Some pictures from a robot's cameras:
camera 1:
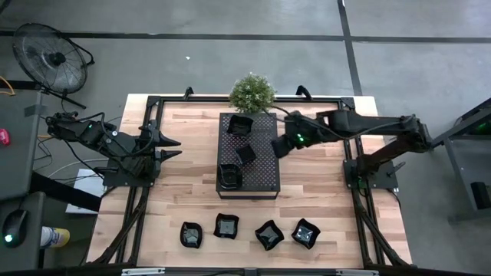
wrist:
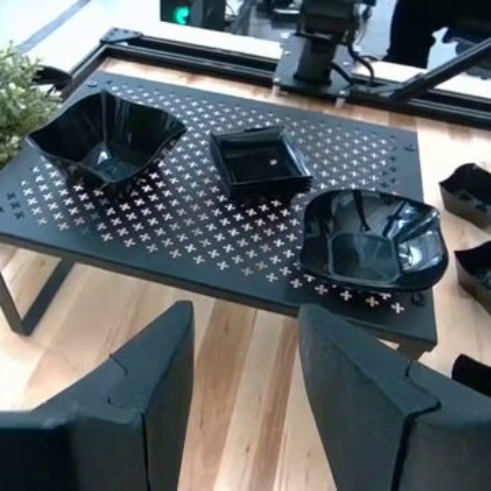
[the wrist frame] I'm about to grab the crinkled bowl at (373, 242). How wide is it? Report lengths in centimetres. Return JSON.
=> {"estimate_cm": 8.6}
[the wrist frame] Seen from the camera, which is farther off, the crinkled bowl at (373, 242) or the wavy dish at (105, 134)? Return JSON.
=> {"estimate": "wavy dish"}
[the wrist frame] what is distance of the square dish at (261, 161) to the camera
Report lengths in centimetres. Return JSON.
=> {"estimate_cm": 34.0}
